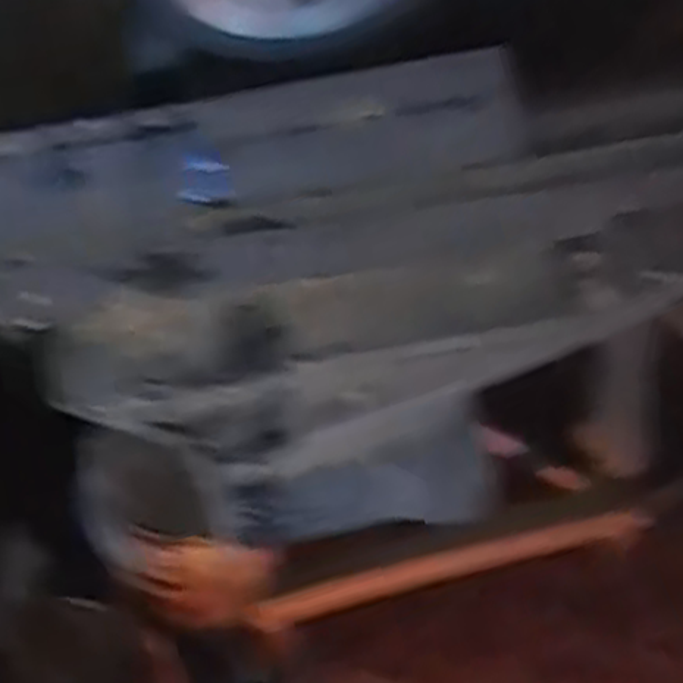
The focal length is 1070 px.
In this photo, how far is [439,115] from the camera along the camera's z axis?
0.438 meters

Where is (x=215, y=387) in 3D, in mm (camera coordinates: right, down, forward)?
(-56, 20, 472)

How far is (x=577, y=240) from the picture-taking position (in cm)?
49.0

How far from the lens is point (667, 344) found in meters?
1.043

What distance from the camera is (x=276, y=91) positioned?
42.3 centimetres

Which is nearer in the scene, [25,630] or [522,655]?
[25,630]

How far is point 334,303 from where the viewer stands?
478mm

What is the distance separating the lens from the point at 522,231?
18.85 inches

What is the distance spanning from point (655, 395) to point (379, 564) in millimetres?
355

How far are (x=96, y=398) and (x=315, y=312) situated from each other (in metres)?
0.107

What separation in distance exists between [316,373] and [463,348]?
6.6 cm

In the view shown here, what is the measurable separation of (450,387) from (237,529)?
121mm

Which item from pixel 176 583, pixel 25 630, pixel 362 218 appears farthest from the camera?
pixel 176 583

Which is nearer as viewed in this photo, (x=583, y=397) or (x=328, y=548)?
(x=328, y=548)

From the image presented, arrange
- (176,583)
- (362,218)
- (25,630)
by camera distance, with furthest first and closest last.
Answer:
(176,583)
(25,630)
(362,218)

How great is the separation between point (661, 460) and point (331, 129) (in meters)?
0.806

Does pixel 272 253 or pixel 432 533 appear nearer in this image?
pixel 272 253

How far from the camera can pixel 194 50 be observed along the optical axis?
17.22 inches

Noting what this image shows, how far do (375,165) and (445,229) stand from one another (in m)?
0.046

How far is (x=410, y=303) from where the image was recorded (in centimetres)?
48.2

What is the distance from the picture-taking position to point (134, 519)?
96.9cm

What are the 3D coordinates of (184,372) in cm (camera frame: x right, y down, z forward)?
(-6.9, 1.3, 47.0)

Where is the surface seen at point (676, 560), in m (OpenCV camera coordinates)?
(0.324, 0.211, 1.069)
